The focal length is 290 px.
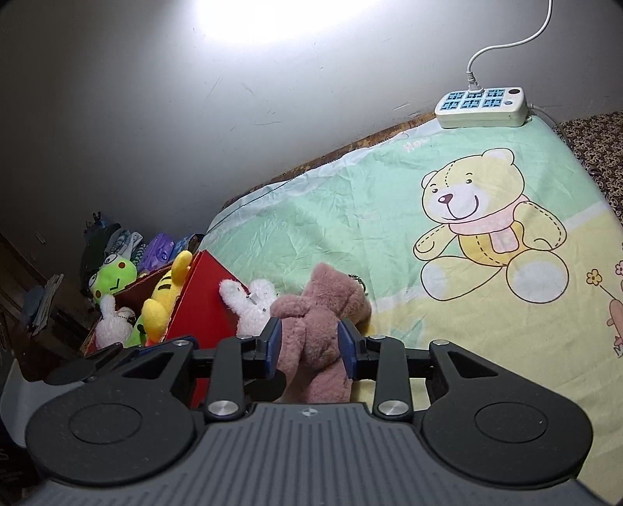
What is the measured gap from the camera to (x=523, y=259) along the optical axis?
237mm

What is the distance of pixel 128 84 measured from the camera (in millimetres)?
567

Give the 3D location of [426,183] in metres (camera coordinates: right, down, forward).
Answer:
(0.169, -0.102, 0.396)

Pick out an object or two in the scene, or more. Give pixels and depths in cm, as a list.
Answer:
- red box (206, 308): 30.9 cm
- white power strip (481, 103): 38.6 cm
- pale pink bunny plush (253, 304): 32.1 cm
- bedsheet (389, 218): 39.0 cm
- mauve plush toy (319, 311): 25.7 cm
- white plush (111, 323): 39.0 cm

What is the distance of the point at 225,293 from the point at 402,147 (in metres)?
0.371

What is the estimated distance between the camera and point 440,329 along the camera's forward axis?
0.819 ft

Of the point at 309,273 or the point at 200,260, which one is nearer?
the point at 200,260

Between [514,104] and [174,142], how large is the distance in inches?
31.38

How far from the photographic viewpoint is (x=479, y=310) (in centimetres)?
23.7

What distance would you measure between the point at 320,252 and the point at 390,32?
0.453 metres

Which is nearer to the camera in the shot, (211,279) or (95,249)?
(211,279)

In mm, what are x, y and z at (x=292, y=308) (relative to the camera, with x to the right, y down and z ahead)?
(-17, 48, 252)

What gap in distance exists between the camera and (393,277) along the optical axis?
1.056 ft

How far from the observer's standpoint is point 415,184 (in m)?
0.408

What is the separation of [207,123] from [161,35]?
270 mm

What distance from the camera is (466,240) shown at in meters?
0.294

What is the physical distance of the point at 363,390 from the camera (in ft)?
0.825

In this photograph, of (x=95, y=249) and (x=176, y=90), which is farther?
(x=95, y=249)
